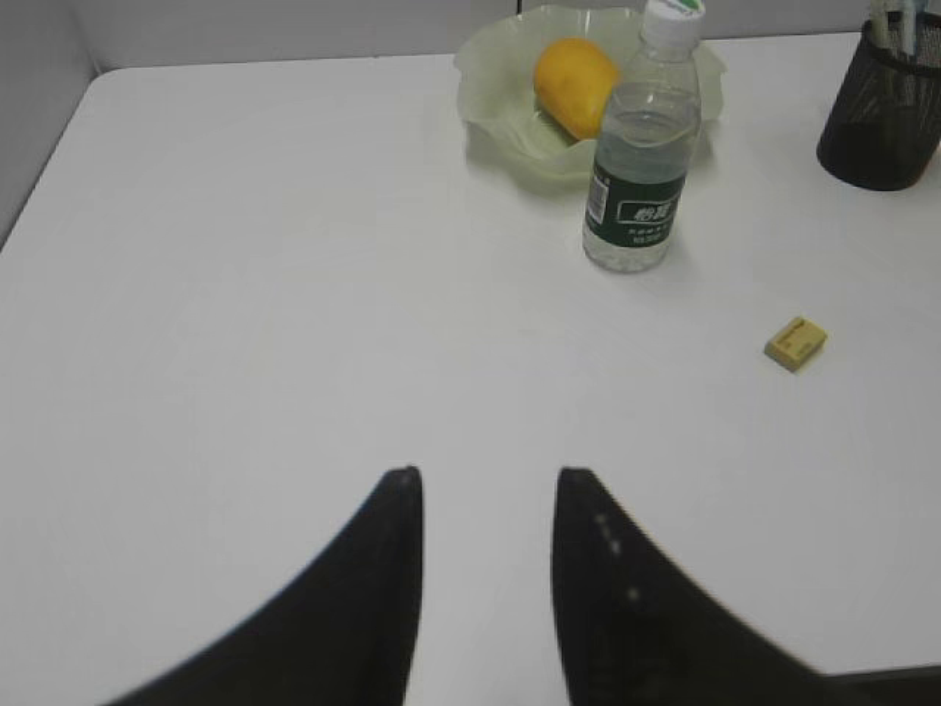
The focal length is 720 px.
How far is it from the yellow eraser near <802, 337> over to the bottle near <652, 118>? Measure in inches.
6.3 in
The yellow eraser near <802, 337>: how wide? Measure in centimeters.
2.2 cm
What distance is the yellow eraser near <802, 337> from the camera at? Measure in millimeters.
438 mm
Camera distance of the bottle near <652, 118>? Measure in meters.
0.411 m
